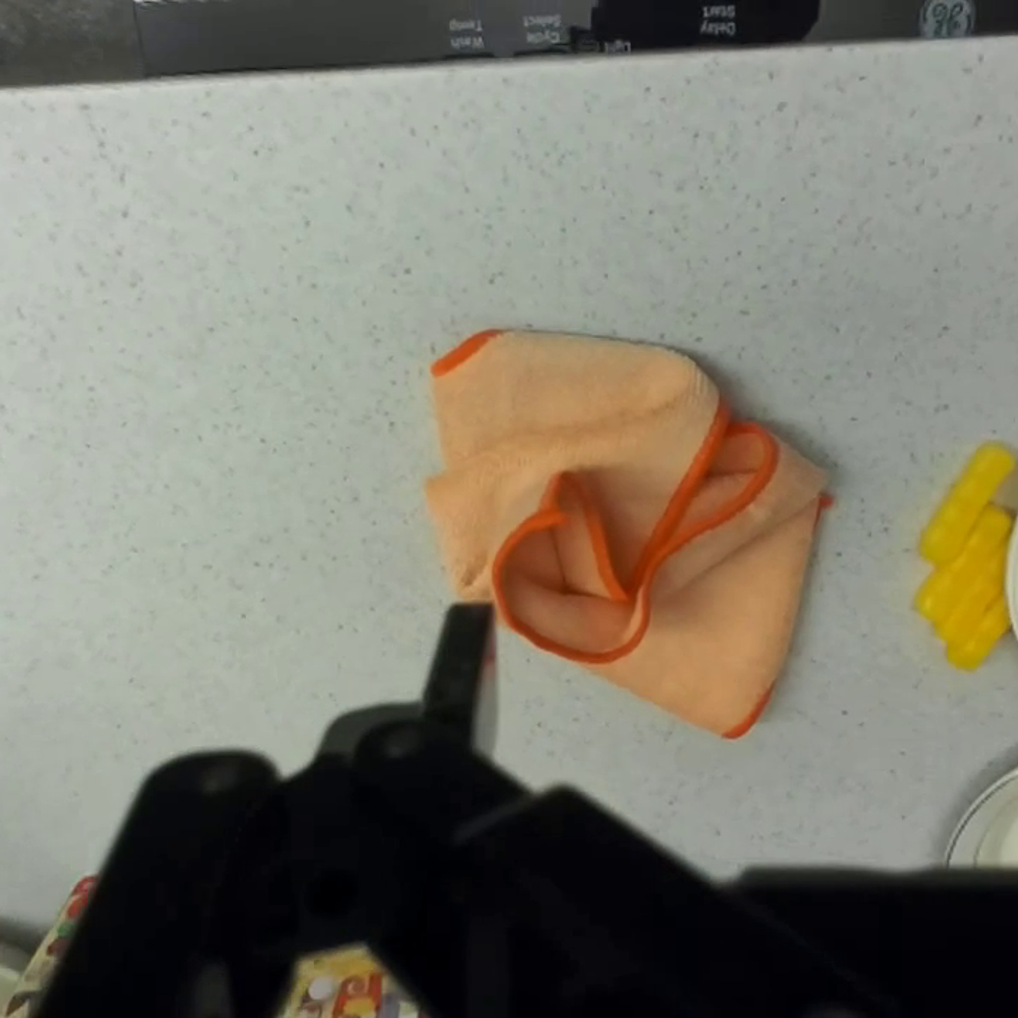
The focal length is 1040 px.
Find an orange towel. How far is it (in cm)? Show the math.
Pixel: (622, 504)
Edges: (435, 415), (799, 594)
Size in pixels = √((799 − 435)² + (594 − 415)²) = 406 px
Physical size ≈ 16.4 cm
Depth = focal length × physical size ÷ size in pixels = 1040 × 16.4 ÷ 406 = 42.0 cm
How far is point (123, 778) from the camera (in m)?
0.513
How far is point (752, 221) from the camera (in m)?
0.372
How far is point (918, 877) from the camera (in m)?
0.097
